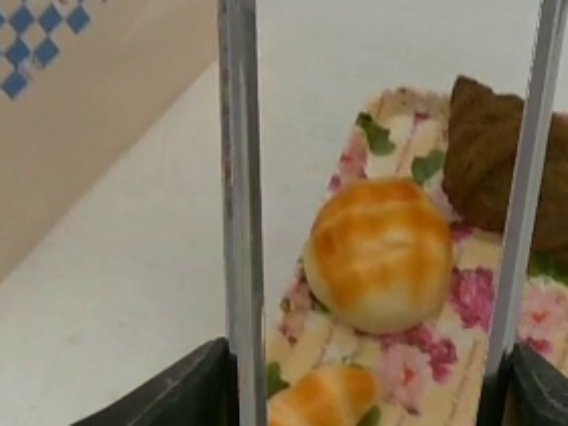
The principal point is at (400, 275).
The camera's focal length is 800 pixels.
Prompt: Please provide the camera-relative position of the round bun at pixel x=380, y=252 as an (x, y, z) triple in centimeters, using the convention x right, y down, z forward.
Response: -1.0, -1.1, 38.0

